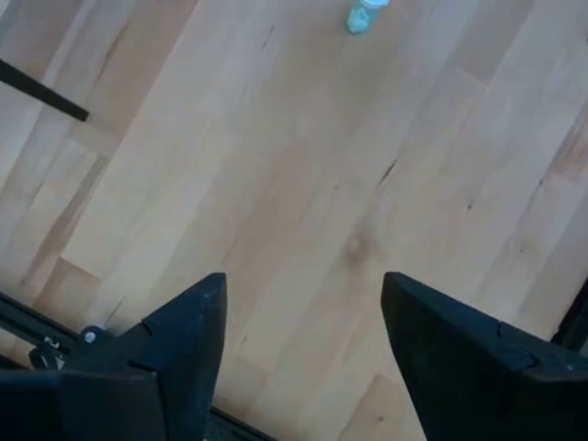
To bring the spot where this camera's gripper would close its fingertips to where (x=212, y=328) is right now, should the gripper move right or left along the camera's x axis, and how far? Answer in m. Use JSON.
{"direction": "left", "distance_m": 0.022}

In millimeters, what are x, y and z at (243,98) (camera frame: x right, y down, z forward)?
(-50, -117, 379)

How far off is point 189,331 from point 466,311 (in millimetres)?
55

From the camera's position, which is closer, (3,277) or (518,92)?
(3,277)

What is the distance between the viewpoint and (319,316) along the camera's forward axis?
0.398 metres

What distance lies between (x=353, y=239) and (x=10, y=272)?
0.338 m

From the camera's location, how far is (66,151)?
1.195 feet

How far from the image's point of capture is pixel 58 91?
1.184 feet

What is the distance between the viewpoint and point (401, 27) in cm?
39.2

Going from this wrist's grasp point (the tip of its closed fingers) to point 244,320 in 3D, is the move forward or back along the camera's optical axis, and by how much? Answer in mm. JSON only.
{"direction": "forward", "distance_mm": 281}

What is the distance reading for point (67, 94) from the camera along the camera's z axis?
362 millimetres

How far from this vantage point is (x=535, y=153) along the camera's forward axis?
41.2 cm

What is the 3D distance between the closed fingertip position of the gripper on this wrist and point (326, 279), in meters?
0.291

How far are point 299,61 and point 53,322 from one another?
0.348 meters

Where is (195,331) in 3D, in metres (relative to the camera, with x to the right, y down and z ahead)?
(-0.020, 0.023, 0.080)

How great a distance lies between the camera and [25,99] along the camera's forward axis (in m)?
0.357

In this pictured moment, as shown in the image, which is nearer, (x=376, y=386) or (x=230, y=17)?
(x=230, y=17)

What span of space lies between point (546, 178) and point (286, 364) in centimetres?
32.1

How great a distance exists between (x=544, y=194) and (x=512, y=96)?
10.3cm

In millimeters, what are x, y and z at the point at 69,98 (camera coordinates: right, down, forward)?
(-215, -116, 362)

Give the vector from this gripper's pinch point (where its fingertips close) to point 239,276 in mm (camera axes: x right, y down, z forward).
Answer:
(-56, 35, 278)

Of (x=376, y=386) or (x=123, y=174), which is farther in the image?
(x=376, y=386)

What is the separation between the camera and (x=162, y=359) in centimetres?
6.5

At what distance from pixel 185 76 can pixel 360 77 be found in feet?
0.553

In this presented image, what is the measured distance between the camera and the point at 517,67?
1.330ft
